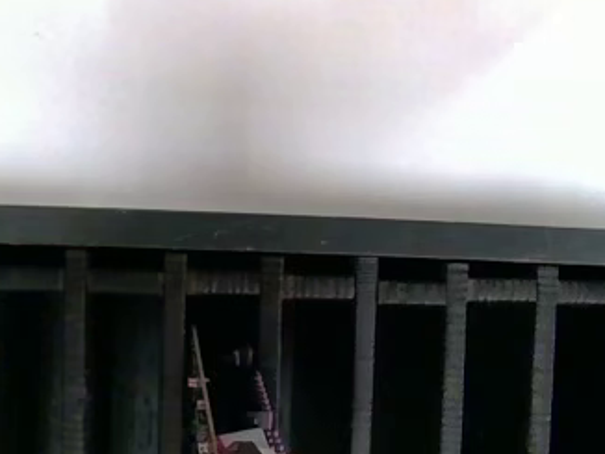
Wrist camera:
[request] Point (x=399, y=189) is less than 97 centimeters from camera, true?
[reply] Yes
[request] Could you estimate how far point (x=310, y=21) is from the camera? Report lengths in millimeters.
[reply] Approx. 414 millimeters
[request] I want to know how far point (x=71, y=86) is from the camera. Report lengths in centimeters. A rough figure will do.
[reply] Approx. 38 centimeters
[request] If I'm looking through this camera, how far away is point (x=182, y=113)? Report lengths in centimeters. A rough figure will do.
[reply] Approx. 40 centimeters
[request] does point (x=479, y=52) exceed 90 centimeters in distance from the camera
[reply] No
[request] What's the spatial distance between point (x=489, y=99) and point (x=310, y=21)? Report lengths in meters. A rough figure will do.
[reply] Approx. 0.11 meters
